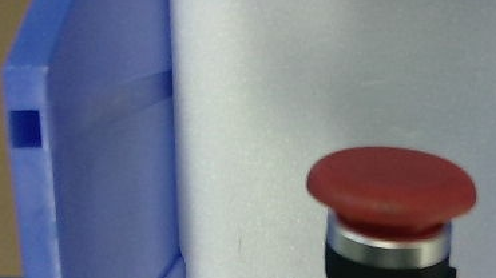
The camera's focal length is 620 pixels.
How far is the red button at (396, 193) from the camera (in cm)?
13.9
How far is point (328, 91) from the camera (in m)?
0.27
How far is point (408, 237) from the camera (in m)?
0.13
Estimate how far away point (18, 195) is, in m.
0.17
